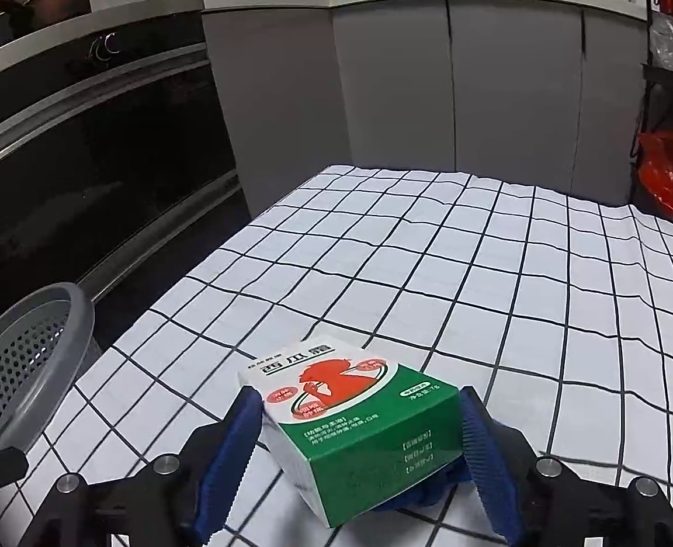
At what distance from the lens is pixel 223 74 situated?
2.118 ft

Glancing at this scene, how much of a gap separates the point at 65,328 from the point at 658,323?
46.3 centimetres

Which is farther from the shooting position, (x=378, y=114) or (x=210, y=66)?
(x=378, y=114)

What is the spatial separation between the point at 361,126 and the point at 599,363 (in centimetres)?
105.6

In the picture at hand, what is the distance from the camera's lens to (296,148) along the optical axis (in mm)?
912

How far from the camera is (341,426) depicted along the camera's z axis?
9.3 centimetres

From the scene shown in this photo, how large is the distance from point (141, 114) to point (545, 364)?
659mm

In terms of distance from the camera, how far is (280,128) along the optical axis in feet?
2.754

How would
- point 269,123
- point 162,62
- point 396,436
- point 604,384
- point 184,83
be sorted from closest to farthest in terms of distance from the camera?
point 396,436 < point 604,384 < point 162,62 < point 184,83 < point 269,123

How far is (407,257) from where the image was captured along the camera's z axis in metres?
0.280

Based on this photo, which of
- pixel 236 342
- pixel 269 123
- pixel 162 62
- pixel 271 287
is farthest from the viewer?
pixel 269 123

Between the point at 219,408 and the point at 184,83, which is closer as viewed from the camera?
the point at 219,408

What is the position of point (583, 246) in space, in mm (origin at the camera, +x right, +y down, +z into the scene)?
(212, -29, 259)

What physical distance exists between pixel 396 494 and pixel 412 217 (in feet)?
0.896

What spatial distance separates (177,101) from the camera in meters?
0.573

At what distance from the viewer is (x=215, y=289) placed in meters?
0.289

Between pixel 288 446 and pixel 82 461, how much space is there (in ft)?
0.586

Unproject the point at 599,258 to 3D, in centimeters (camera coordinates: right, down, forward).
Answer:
(21.7, -1.8, 24.1)

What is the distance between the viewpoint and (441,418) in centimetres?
9.6

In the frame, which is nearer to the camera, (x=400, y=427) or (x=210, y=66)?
(x=400, y=427)

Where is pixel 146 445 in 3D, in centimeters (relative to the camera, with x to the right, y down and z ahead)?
(-11.4, 9.7, 17.2)

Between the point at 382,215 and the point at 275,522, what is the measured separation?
0.912 ft

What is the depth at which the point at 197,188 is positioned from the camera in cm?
66.7
